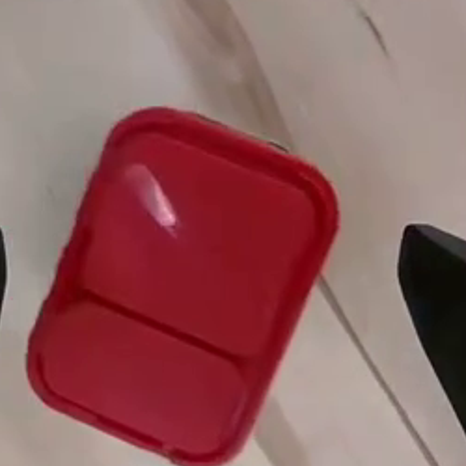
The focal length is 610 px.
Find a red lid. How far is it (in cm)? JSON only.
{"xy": [205, 222], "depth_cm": 11.4}
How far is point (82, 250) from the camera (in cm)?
11.8
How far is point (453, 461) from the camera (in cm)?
19.0
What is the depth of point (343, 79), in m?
0.189
